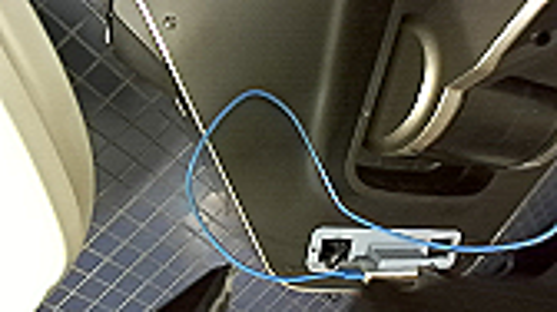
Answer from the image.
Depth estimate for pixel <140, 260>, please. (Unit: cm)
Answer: Pixel <140, 260> appears at a camera distance of 65.2 centimetres.
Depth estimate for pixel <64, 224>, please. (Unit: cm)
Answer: Pixel <64, 224> appears at a camera distance of 14.8 centimetres.
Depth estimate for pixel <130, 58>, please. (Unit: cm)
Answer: Pixel <130, 58> appears at a camera distance of 31.2 centimetres.
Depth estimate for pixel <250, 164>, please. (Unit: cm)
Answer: Pixel <250, 164> appears at a camera distance of 28.9 centimetres.
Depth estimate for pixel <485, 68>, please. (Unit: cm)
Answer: Pixel <485, 68> appears at a camera distance of 19.7 centimetres.
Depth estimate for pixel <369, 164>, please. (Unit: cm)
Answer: Pixel <369, 164> appears at a camera distance of 37.4 centimetres.
